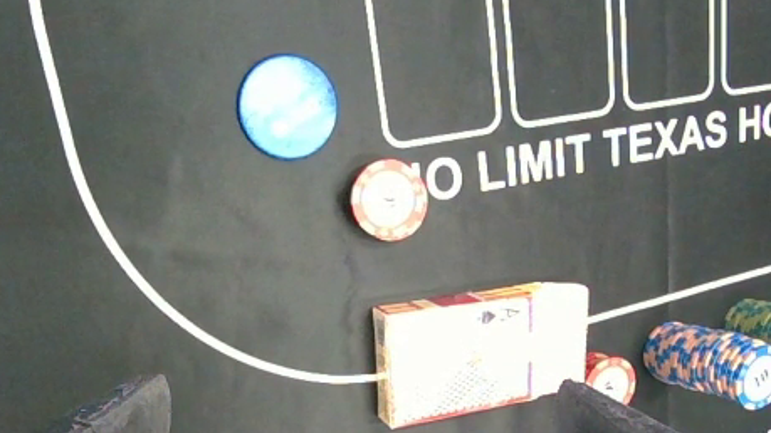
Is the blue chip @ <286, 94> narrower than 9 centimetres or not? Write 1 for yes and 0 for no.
1
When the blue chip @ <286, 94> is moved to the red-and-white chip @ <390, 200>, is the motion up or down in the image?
down
